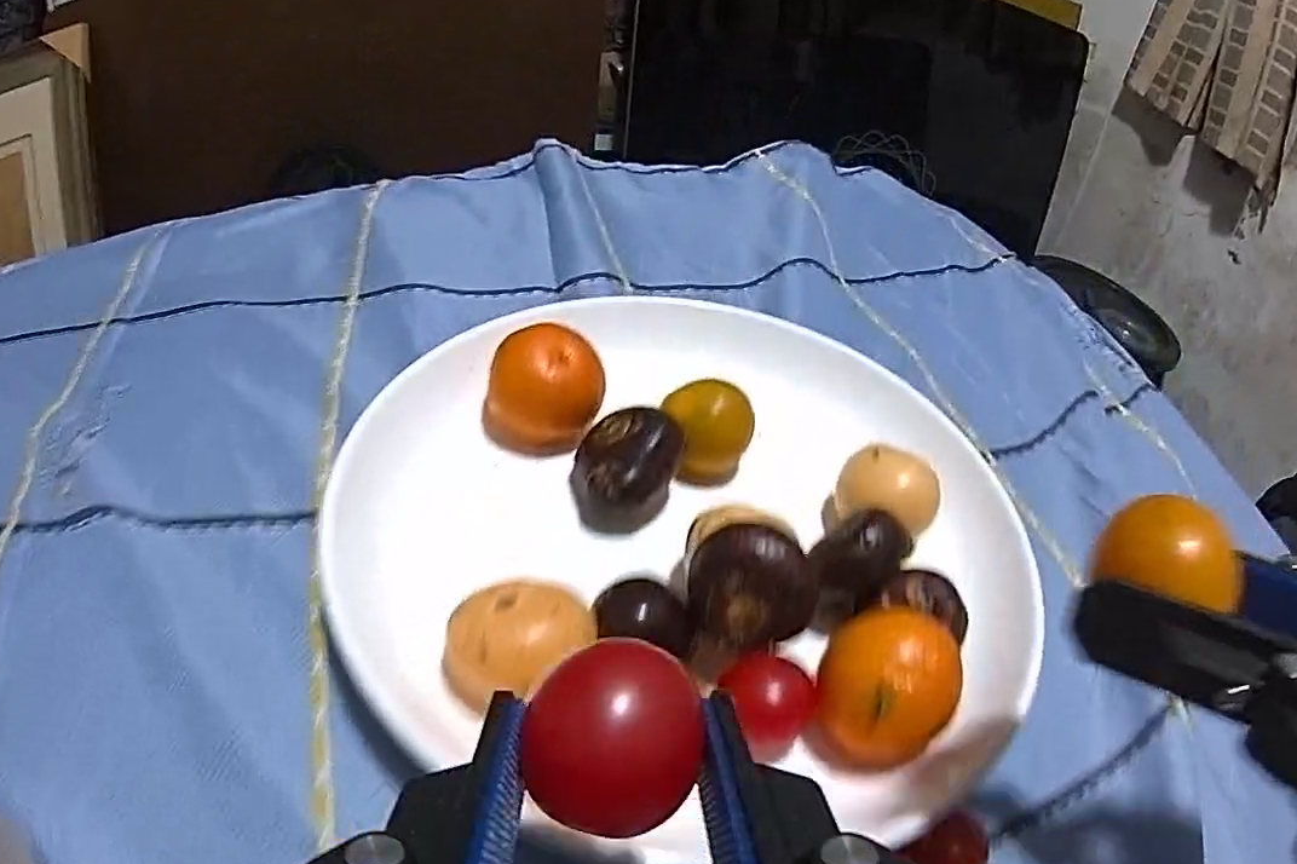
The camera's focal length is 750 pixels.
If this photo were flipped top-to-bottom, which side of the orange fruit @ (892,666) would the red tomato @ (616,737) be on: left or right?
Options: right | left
left
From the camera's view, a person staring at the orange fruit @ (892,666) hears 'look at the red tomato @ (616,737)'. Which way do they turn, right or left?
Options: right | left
left
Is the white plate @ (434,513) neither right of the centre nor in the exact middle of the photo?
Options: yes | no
yes
